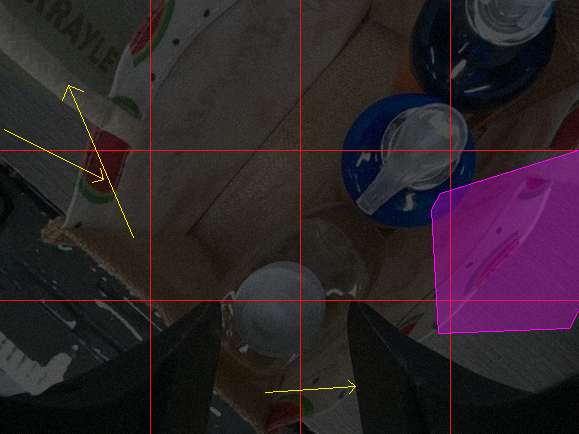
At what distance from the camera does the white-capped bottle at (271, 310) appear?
12.8 cm
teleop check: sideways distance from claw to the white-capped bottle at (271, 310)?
0.3 cm left
